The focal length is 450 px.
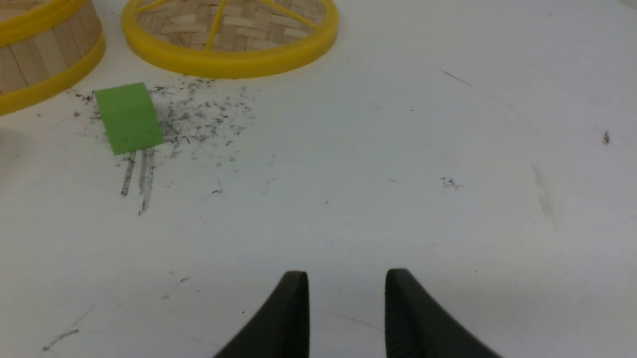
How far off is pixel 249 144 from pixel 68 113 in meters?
0.133

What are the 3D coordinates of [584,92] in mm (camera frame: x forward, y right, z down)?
(374, 220, -77)

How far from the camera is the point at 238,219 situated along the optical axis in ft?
0.859

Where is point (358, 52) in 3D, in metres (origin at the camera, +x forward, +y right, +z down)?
(0.404, 0.035, -0.119)

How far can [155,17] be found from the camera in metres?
0.393

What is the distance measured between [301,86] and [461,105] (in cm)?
12.7

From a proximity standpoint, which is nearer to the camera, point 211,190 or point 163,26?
point 211,190

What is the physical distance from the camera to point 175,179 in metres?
0.281

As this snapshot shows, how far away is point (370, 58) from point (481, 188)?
0.167 meters

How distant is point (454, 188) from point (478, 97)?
0.112 metres

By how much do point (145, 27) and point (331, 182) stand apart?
227 millimetres

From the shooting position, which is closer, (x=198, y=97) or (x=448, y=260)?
(x=448, y=260)

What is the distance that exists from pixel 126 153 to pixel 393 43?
10.11 inches

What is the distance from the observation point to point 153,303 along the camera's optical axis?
222 millimetres

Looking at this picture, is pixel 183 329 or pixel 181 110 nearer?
pixel 183 329

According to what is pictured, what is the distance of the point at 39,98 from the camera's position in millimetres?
327

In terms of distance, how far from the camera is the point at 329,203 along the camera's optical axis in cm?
27.4

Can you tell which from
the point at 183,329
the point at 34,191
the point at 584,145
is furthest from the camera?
the point at 584,145

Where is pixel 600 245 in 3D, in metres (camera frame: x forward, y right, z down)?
(0.260, 0.162, 0.035)

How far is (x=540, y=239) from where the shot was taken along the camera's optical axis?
26.2cm

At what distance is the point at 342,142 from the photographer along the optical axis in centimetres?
31.5

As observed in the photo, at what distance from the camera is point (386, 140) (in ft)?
1.046

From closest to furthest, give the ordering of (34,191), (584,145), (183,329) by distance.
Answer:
1. (183,329)
2. (34,191)
3. (584,145)
